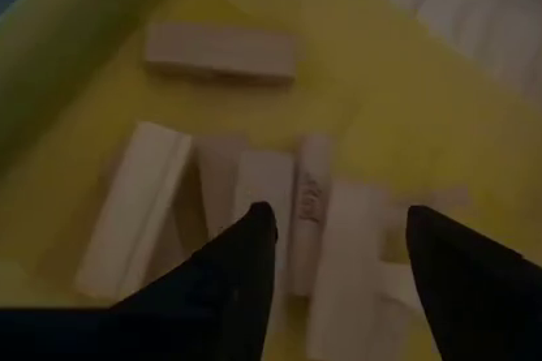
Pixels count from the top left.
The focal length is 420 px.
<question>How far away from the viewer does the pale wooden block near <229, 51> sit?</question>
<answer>21.4 centimetres</answer>
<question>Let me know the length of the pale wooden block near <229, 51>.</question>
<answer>7.4 centimetres</answer>
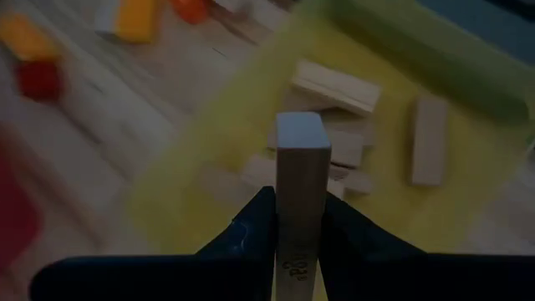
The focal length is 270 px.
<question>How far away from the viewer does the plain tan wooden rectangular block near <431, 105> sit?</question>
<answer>23.0 centimetres</answer>
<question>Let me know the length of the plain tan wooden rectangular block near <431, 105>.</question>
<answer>7.6 centimetres</answer>
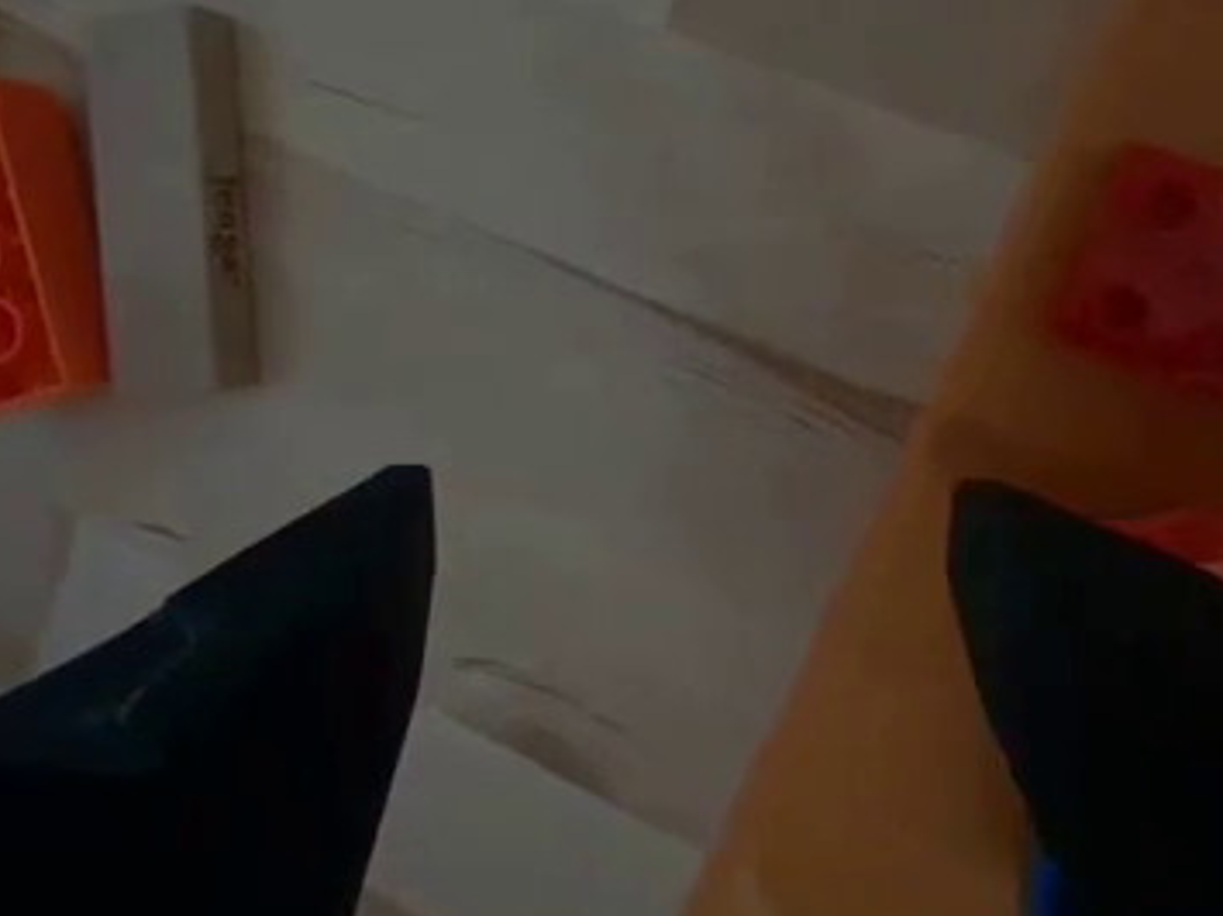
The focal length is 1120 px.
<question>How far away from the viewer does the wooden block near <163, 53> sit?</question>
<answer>21.7 centimetres</answer>
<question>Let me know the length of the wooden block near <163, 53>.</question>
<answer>7.5 centimetres</answer>
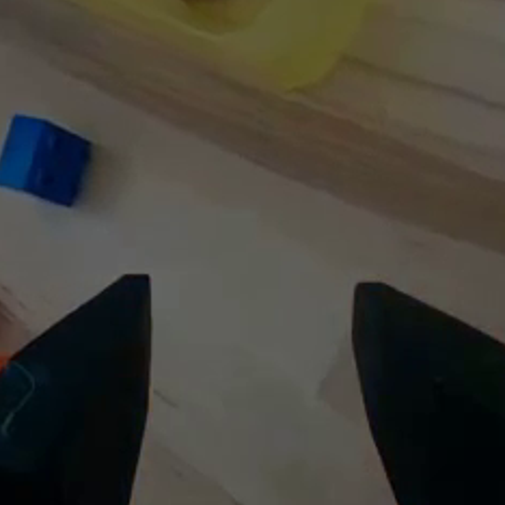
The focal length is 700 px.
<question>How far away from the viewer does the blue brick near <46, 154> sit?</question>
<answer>29.6 centimetres</answer>
